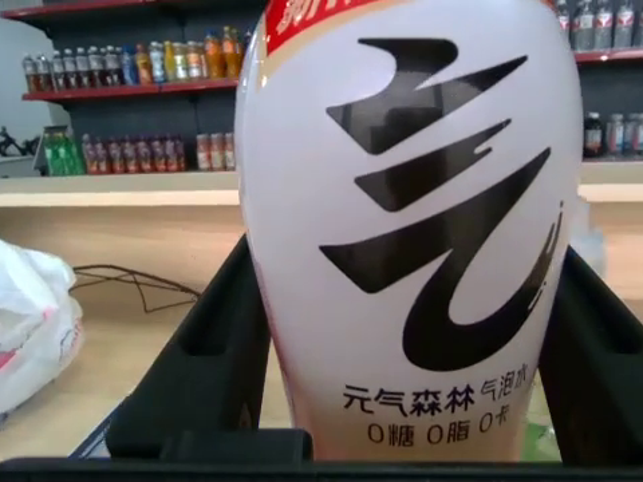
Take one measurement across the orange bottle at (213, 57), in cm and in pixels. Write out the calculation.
Real size ≈ 20.7 cm
Edge pixels: (210, 31), (217, 78)
Size in the image = √((217 - 210)² + (78 - 31)²) = 48 px
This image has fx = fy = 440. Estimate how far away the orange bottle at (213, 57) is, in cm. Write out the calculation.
Depth = focal length × real size / size in the image = 440 × 20.7 / 48 = 189.8 cm
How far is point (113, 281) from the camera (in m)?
0.698
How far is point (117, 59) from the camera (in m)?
1.978
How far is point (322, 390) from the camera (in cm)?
8.7
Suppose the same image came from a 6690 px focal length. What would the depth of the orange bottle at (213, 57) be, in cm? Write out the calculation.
Depth = focal length × real size / size in the image = 6690 × 20.7 / 48 = 2885.1 cm
